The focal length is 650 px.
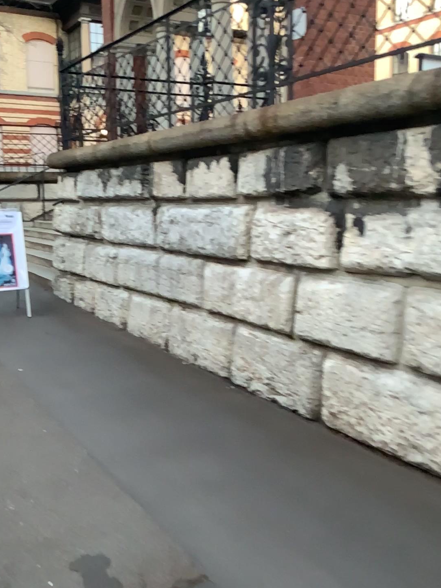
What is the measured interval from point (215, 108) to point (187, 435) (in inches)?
97.2

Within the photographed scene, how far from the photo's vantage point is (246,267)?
4.57 m

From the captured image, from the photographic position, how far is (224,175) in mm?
4805

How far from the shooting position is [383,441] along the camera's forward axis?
11.3ft

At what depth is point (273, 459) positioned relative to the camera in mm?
3487

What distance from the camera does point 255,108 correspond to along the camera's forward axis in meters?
4.39

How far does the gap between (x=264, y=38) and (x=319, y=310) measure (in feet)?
6.27

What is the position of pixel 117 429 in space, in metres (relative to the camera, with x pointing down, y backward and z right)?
(0.80, -3.87, -0.61)

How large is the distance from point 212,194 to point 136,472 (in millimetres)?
2329

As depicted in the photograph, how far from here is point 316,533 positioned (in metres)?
2.74

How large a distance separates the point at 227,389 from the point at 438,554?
227 centimetres

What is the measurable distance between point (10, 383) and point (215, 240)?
1808 millimetres

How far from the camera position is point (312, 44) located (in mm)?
4102

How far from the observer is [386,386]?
345cm

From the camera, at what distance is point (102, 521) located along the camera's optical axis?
2.87 metres

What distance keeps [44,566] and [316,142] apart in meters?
2.72

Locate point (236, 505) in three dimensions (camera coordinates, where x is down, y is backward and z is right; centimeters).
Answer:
(96, -299, 7)

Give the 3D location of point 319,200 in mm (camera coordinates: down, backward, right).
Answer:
(-566, -3900, 597)
